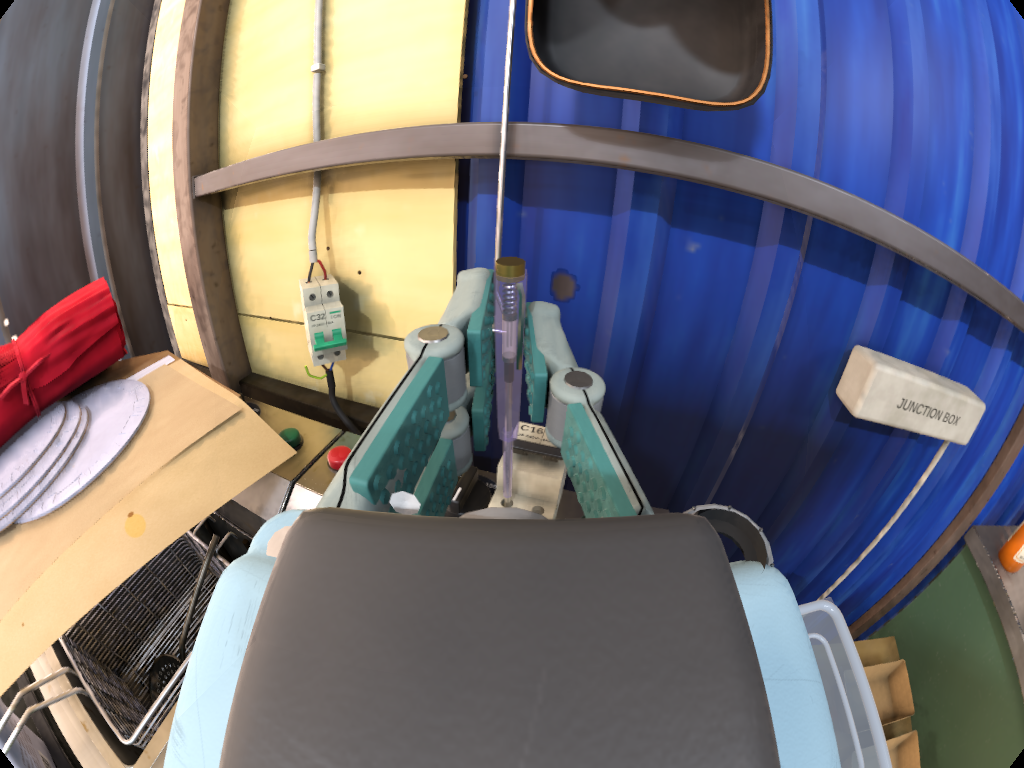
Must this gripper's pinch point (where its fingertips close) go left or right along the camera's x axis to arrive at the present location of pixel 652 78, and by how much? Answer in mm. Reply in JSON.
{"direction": "right", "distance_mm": 85}

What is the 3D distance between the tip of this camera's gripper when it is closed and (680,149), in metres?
0.184

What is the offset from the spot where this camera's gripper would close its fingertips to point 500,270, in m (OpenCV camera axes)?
(-0.003, -0.024, -0.010)

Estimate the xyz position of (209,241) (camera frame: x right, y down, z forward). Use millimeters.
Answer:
(-393, -185, 357)

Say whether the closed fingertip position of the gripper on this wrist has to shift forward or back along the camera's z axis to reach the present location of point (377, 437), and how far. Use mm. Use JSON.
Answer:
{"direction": "back", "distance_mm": 69}

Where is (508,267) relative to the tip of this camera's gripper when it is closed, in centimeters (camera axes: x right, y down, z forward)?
(0.0, -2.4, -1.2)

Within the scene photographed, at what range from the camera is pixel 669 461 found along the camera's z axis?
1.269ft

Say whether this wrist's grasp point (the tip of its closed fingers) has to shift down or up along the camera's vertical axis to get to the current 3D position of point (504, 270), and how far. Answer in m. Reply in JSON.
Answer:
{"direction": "up", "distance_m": 0.024}

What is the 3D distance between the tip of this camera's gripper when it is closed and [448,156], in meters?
0.189

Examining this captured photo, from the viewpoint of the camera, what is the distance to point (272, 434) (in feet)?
0.910

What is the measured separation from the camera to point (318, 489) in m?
0.259

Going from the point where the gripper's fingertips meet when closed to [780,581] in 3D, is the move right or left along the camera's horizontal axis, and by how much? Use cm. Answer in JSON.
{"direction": "right", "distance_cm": 3.7}

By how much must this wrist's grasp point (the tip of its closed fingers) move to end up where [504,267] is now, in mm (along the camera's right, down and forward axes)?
(-1, -24, -12)

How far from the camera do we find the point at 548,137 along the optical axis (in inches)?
8.37

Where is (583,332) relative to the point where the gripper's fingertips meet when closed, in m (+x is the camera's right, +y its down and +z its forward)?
(0.068, -0.034, 0.214)

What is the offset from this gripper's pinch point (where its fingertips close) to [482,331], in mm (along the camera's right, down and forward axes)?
(-7, 0, -35)

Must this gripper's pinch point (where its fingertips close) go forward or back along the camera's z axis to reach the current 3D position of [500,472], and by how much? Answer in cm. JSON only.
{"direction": "forward", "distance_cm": 7.6}
